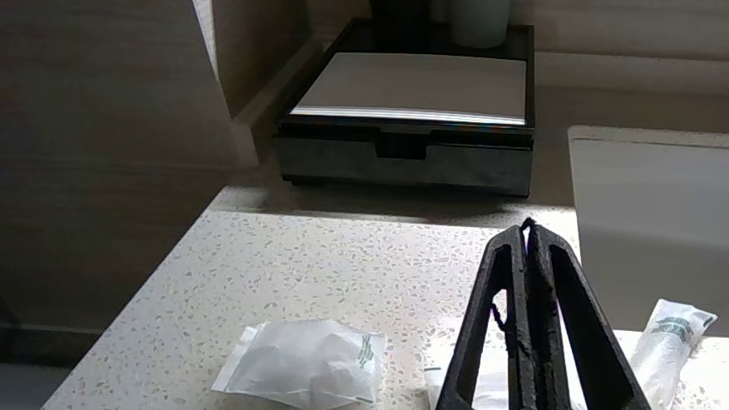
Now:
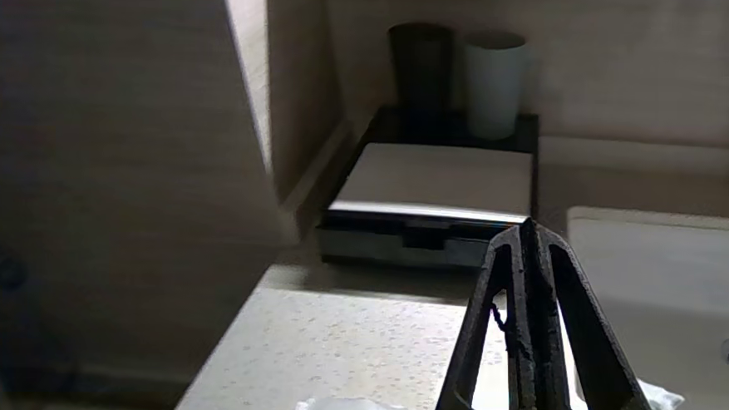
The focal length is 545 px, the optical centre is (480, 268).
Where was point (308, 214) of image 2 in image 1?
[266, 126]
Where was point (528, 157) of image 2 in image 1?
[522, 65]
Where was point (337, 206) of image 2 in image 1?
[297, 112]
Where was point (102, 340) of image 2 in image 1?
[44, 293]
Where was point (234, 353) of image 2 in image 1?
[174, 279]
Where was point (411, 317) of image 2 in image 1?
[387, 237]
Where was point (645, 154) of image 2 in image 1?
[652, 72]
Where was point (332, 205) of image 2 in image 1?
[291, 111]
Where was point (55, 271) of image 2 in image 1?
out of view
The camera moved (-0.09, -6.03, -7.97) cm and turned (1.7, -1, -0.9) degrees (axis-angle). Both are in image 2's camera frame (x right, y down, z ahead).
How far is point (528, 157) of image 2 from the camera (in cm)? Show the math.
Match in image 1: (522, 65)
Lens distortion: small
Corrected for the turn = (522, 65) rotated by (-1.7, 1, 0.9) degrees = (534, 84)
Parallax in y = 84 - 157 = -73 px
Pixels from centre = 84 - 268 = -184 px
Depth = (focal length * move down - pixels from centre * move ahead) / parallax = (545 * (-6.03) - (-184) * (-7.97)) / (-73) = (-3286.35 - 1466.48) / (-73) = -4752.83 / (-73) = 65.1 cm
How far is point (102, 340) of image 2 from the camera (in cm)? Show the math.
Match in image 1: (44, 293)
Lens distortion: small
Corrected for the turn = (44, 293) rotated by (-1.7, 1, 0.9) degrees = (58, 302)
Parallax in x = 58 - 102 = -44 px
Pixels from centre = 58 - 480 = -422 px
Depth = (focal length * move right - pixels from centre * move ahead) / parallax = (545 * (-0.09) - (-422) * (-7.97)) / (-44) = (-49.05 - 3363.34) / (-44) = -3412.39 / (-44) = 77.6 cm
